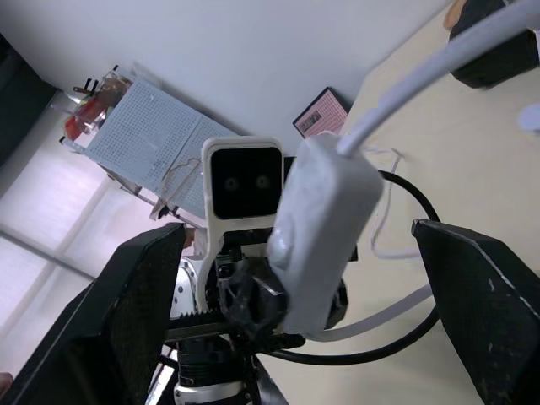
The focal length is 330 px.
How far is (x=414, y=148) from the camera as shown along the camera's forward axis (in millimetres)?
461

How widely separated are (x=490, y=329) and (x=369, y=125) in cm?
4.9

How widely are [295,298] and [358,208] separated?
0.03 m

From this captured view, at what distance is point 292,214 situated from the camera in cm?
8.2

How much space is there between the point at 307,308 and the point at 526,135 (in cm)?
31.9

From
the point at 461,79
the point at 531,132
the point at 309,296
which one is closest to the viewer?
the point at 309,296

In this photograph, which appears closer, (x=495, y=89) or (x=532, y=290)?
(x=532, y=290)

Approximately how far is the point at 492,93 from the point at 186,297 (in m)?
0.39

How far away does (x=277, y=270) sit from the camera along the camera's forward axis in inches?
3.49

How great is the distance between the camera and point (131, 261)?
0.230 ft

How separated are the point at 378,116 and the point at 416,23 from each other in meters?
0.83

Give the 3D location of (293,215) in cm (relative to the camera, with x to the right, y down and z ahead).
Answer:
(0.7, 0.3, 8.2)

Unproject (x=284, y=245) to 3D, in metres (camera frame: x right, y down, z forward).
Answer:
(0.005, 0.011, 0.083)

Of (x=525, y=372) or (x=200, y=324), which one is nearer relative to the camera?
(x=525, y=372)

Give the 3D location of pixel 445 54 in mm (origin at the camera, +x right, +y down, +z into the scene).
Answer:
(38, -32, 70)

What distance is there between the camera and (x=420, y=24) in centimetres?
73.6

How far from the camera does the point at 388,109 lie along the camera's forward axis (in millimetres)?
73

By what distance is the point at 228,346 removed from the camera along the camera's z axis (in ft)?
0.74

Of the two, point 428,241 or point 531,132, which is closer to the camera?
point 428,241

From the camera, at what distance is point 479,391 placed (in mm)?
75

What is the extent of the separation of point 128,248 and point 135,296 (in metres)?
0.01

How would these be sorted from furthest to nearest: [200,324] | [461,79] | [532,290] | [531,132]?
[461,79] → [531,132] → [200,324] → [532,290]

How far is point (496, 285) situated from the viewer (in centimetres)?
6.5
